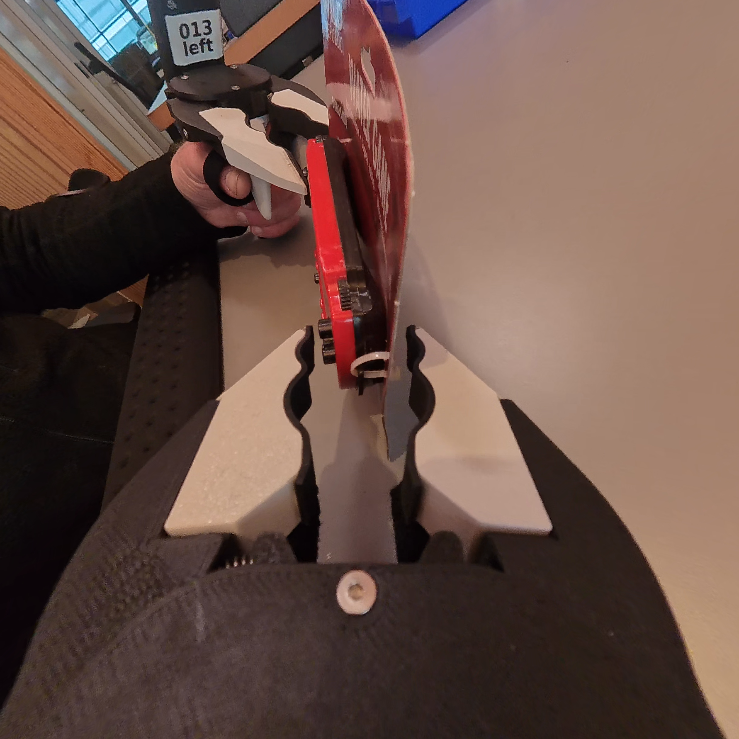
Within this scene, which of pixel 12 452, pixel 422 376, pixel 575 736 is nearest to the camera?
pixel 575 736

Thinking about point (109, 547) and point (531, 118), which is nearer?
point (109, 547)

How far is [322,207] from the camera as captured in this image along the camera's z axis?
0.14 m

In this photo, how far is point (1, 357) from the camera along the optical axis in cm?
26.0

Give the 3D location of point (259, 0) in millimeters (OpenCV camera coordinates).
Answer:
(-195, -657, 569)

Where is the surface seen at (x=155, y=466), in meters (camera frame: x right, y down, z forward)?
(-0.047, 0.021, 0.072)

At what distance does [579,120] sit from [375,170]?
0.744ft

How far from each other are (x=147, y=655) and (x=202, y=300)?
1.070 ft

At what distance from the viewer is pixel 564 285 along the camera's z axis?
181mm

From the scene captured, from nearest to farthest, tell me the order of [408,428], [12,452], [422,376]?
[422,376] → [408,428] → [12,452]

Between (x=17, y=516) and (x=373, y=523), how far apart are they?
0.852ft

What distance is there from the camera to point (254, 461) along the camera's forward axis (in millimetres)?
74

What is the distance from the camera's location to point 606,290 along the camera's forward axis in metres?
0.17

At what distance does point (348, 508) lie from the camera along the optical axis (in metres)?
0.17

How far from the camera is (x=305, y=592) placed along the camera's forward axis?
5.0 centimetres

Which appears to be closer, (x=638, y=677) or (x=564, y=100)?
(x=638, y=677)

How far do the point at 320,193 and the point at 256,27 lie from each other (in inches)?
27.85

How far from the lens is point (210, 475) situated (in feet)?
0.23

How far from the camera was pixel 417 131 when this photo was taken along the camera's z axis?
32.9 cm

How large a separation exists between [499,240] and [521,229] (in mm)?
14

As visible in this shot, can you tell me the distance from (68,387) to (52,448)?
58 mm

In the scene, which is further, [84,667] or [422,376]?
[422,376]

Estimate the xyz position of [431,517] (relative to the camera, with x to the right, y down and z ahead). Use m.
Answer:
(0.013, 0.031, 0.073)
